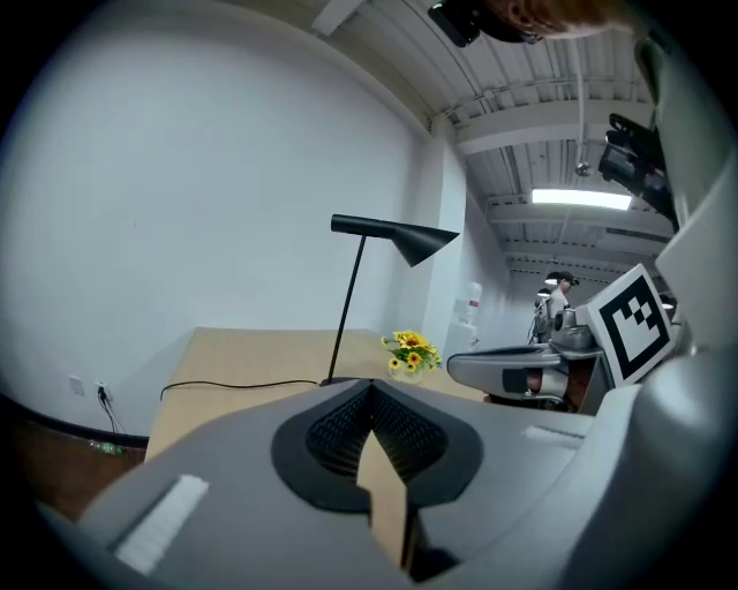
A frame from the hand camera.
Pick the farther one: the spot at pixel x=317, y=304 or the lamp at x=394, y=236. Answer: the spot at pixel x=317, y=304
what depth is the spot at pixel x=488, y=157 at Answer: 163.4 cm
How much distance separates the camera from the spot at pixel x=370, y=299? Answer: 115.5 cm
